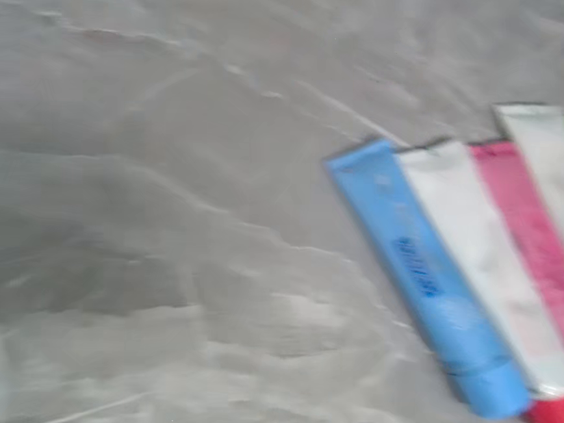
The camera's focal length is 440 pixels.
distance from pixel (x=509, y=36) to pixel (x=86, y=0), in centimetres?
Around 32.1 centimetres.
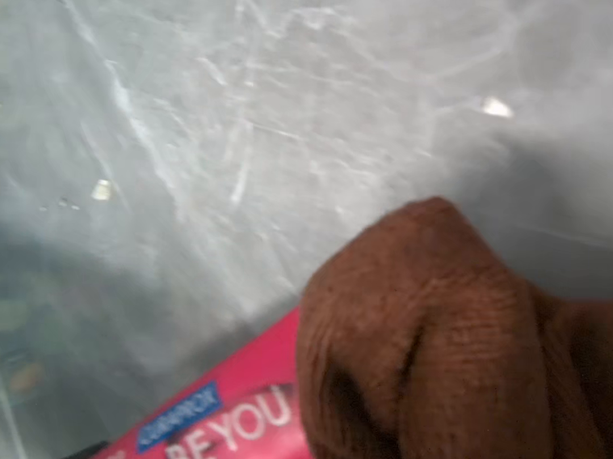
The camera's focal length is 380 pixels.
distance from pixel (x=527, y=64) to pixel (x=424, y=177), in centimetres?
Around 3.4 centimetres.
